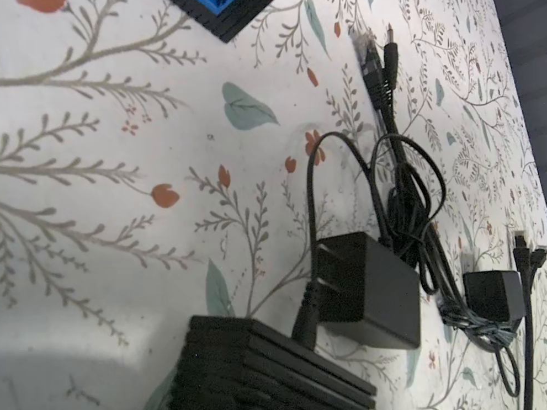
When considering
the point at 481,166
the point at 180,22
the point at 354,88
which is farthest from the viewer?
the point at 481,166

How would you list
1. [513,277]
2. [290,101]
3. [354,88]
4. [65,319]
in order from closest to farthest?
[65,319] → [290,101] → [354,88] → [513,277]

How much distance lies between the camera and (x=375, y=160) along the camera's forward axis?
0.752ft

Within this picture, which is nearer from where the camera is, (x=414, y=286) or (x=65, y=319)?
(x=65, y=319)

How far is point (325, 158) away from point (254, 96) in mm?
52

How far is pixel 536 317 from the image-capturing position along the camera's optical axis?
0.466 meters

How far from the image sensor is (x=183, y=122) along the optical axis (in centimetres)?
12.8

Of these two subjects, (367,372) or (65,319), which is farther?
(367,372)

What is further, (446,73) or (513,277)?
(446,73)

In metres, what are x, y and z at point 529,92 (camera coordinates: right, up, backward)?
(0.413, 0.171, -0.685)

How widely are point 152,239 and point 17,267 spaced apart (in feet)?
0.123

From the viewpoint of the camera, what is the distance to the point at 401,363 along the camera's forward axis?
21.1cm

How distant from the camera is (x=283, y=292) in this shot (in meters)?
0.150

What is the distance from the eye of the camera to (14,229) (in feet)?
0.267

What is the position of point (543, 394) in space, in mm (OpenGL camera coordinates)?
(279, -187, -426)

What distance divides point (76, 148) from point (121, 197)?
0.017m

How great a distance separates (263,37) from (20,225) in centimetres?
13.1

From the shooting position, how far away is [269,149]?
0.161 metres

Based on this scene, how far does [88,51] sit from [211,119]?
0.155 ft

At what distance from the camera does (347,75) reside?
0.751 feet

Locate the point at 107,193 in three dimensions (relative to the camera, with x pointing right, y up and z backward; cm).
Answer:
(-4.8, 0.3, -10.2)

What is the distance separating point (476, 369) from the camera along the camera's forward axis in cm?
29.2

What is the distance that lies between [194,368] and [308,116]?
0.128 meters
